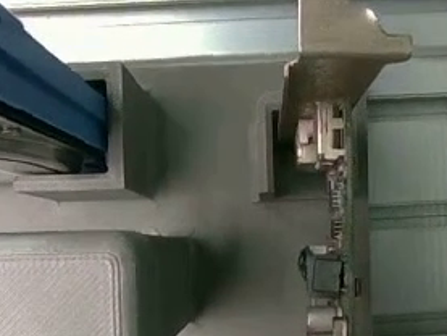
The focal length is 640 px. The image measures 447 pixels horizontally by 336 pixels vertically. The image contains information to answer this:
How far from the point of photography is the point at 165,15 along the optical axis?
0.796ft

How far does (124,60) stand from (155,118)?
2.7 cm

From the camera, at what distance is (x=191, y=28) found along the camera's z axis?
241mm

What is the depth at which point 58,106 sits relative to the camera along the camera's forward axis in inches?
6.12

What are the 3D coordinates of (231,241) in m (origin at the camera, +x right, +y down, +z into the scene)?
(0.003, 0.027, 0.228)

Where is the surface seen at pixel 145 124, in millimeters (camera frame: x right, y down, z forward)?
(-25, -14, 219)

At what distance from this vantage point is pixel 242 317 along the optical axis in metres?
0.225

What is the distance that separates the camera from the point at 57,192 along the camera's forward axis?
0.675 feet

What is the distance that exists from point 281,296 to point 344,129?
95mm

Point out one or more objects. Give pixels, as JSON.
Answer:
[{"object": "gpu", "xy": [338, 241]}]

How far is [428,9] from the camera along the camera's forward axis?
233 millimetres

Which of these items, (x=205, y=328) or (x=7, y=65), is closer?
(x=7, y=65)

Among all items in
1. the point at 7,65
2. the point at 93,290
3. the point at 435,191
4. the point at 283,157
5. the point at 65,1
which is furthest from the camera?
the point at 65,1

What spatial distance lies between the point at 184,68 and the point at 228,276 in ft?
0.251

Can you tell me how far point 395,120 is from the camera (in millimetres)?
231

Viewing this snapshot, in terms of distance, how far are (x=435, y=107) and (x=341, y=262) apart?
0.103 metres

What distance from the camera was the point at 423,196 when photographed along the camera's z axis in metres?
0.227

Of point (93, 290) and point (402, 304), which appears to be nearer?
point (93, 290)
